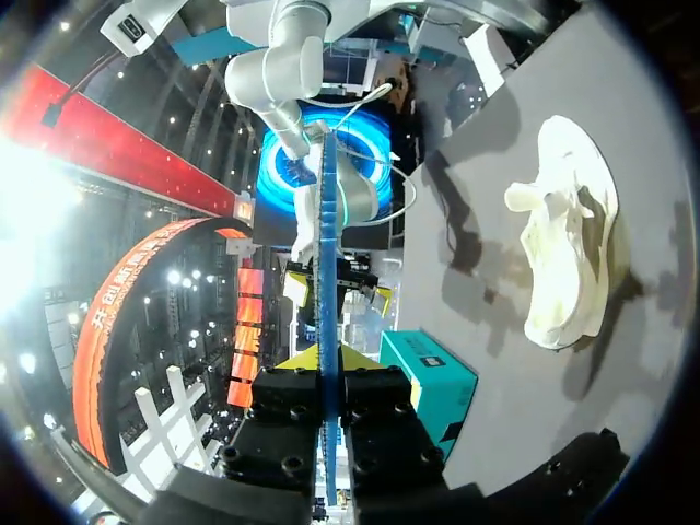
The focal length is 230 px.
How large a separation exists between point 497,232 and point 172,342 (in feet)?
21.158

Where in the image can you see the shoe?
(563, 252)

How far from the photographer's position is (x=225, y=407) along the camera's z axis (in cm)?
618.5

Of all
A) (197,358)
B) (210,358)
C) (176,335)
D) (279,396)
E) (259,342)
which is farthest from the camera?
(259,342)

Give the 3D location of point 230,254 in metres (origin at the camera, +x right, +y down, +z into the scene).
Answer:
(-3.670, -0.208, 7.097)

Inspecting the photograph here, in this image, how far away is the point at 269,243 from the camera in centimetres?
224.2

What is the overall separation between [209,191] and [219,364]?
5310 mm

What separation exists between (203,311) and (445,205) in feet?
22.667

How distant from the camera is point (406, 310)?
0.918 m

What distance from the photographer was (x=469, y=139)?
1.496ft

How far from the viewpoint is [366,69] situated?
4205 mm

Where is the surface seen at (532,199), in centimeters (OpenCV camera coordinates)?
(19.3, -6.2, 16.8)

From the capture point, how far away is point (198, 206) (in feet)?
14.968

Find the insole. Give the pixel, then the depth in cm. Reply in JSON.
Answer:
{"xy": [329, 317], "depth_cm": 9.3}

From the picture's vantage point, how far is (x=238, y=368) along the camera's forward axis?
267.77 inches

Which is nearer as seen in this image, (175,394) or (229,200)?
(175,394)

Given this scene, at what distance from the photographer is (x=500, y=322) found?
356 millimetres

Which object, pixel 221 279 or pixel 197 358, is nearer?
pixel 197 358

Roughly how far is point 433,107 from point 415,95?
801mm
